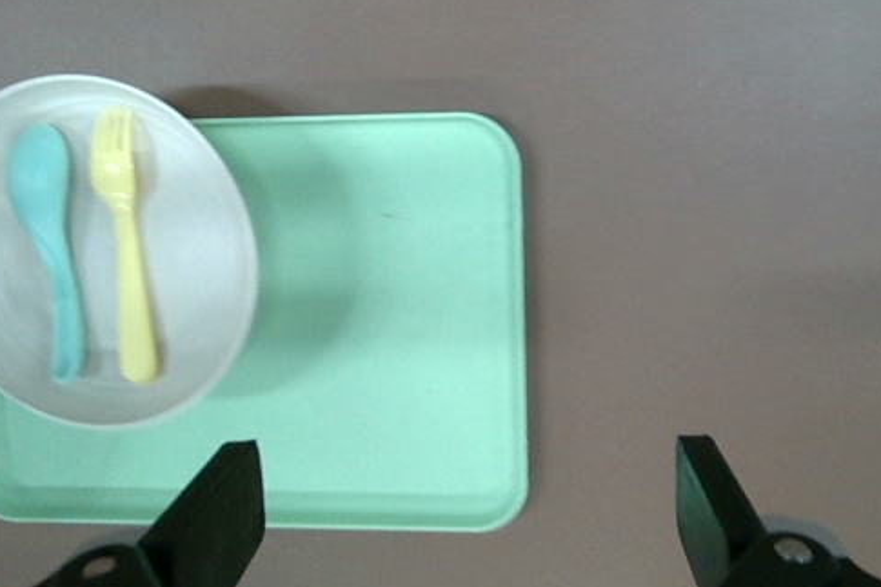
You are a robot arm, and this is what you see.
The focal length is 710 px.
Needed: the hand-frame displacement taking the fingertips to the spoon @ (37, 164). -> Left by 10.5 inches, up by 1.9 inches, forward by 9.9 inches.
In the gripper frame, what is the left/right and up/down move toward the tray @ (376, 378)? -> Left by 2.9 inches, down by 3.4 inches.
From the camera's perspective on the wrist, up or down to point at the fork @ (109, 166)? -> Up.
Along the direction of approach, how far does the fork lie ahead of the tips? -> 10.2 inches.
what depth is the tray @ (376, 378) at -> 17.4 inches.
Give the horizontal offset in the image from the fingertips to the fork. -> Left by 8.9 inches.
